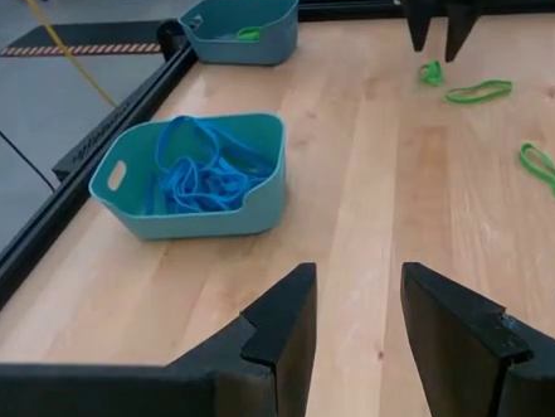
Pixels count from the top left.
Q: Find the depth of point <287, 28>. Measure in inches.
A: 21.4 inches, roughly.
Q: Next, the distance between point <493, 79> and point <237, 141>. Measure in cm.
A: Close to 30.7 centimeters.
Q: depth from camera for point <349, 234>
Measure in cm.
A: Looks like 33.2 centimeters.
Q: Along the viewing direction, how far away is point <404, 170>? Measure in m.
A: Point <404, 170> sits about 0.373 meters away.
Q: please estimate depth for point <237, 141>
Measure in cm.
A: 38.5 centimeters or so.
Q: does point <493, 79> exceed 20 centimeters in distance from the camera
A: yes
